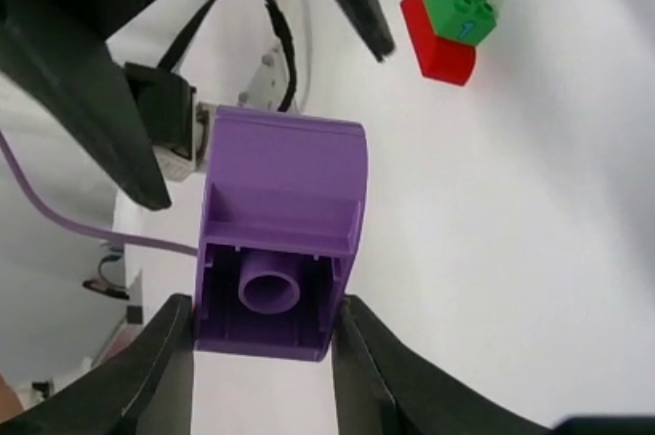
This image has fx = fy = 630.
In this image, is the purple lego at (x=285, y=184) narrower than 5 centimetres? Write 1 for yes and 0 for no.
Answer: 1
